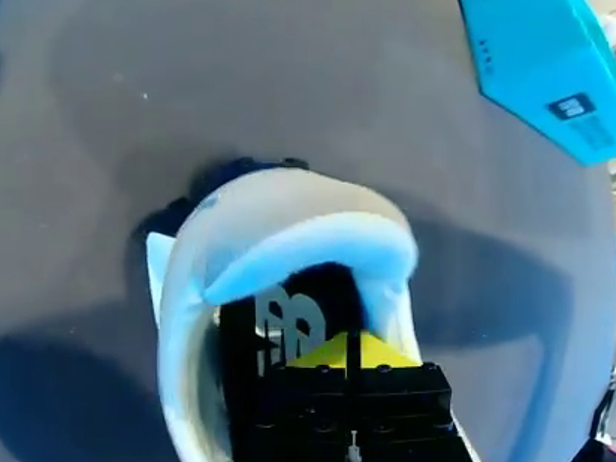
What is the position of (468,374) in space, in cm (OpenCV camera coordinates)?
(13.4, 12.7, 22.6)

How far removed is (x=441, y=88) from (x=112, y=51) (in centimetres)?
26.5

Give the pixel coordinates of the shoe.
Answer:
(281, 239)

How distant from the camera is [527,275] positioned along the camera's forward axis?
276 mm

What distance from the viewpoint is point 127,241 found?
0.141 meters

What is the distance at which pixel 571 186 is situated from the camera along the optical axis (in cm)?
36.6

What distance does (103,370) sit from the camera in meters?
0.127

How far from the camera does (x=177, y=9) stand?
157mm

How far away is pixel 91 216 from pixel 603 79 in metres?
0.432

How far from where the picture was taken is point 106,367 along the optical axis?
12.8 cm

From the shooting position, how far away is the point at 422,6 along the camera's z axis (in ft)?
0.839

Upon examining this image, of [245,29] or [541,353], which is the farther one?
[541,353]

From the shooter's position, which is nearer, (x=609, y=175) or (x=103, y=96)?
(x=103, y=96)

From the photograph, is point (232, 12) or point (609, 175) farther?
point (609, 175)

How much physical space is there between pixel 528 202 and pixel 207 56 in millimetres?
345

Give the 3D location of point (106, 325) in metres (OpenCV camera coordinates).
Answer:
(-0.104, 0.048, 0.131)

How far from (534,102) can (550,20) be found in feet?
0.348

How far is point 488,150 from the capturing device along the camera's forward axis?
10.44 inches
